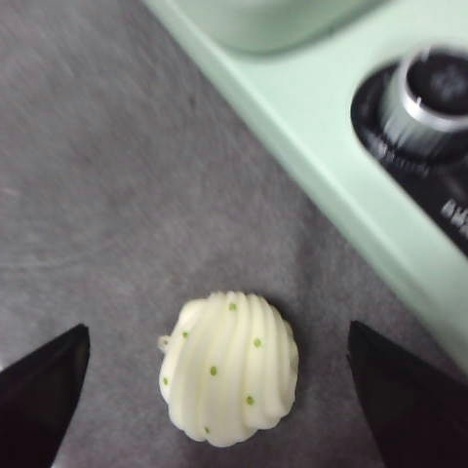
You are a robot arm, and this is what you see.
Input: Between the ridged bun at [230, 367] and the counter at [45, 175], how far is it? Round it.
Output: 13 cm
Input: Width of the ridged bun please. Round it.
Output: 5 cm
Input: If I'm looking through this camera, how far away is the counter? Round it.
Output: 22 cm
Input: Camera distance of the ridged bun? Round it.
Output: 16 cm
